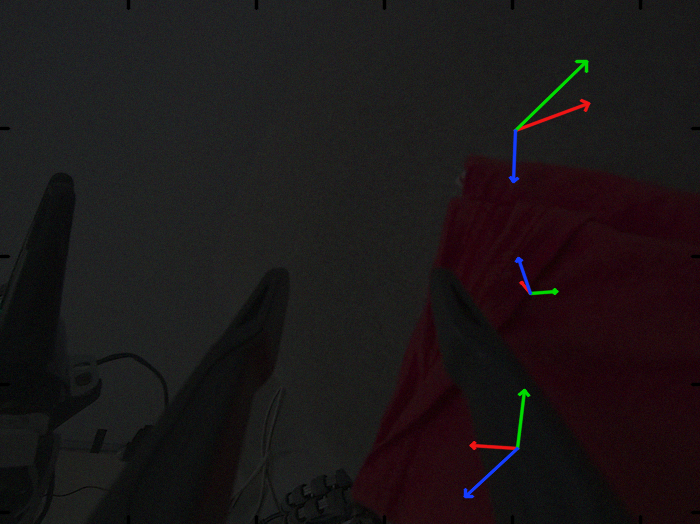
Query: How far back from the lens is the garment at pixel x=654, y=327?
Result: 4.5 in
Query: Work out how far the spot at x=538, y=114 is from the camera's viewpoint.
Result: 6.9 in
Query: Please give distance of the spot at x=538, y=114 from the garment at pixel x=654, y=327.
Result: 4.5 in
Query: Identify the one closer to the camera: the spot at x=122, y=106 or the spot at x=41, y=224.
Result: the spot at x=41, y=224
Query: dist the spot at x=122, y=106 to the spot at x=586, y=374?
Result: 31.5 in
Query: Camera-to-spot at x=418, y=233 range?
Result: 8.3 in
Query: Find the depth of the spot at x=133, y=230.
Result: 30.0 in
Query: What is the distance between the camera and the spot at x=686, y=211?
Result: 4.6 in
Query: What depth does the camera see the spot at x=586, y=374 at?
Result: 5.0 in
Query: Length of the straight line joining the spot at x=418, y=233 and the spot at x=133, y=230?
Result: 29.4 in
